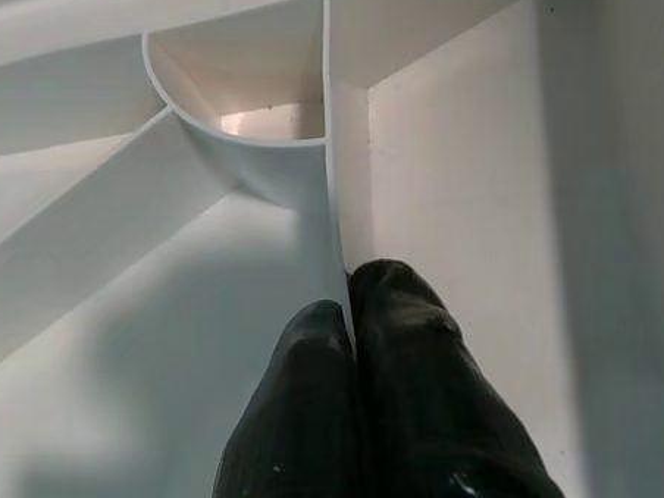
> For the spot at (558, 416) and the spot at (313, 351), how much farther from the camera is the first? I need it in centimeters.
3.6 cm
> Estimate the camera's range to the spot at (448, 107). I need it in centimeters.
13.3 cm
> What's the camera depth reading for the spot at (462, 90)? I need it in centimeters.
13.4 cm
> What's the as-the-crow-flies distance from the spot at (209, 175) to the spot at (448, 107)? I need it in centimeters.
5.7 cm
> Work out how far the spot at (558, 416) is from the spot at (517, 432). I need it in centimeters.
4.9 cm
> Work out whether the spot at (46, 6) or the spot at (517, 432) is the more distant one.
the spot at (46, 6)
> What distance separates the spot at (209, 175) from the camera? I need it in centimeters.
14.2 cm
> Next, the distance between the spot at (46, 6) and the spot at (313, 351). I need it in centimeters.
16.0 cm
